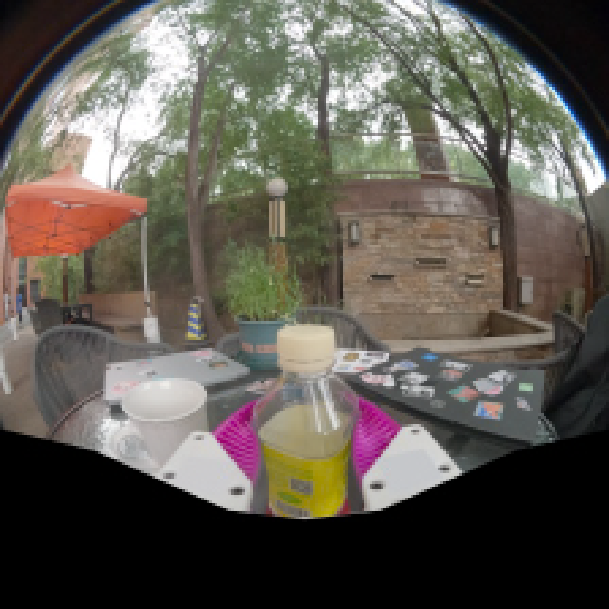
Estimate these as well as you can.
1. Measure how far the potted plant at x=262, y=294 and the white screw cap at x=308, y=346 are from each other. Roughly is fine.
About 45 cm apart.
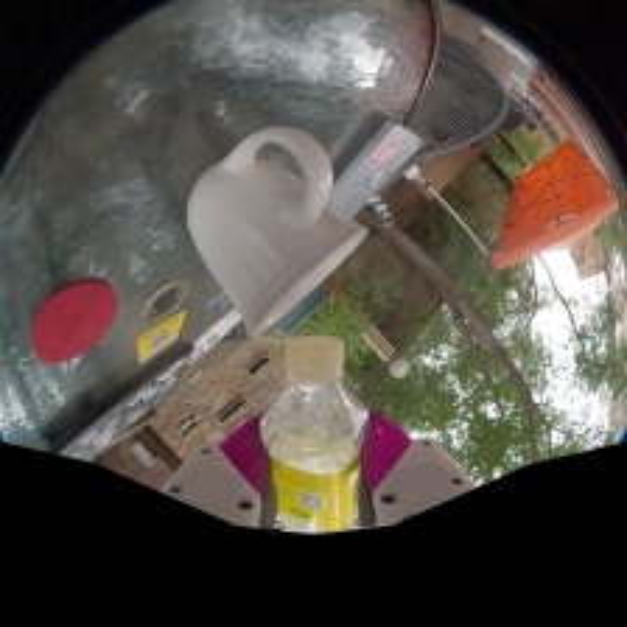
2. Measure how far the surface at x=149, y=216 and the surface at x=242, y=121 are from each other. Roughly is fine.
About 9 cm apart.
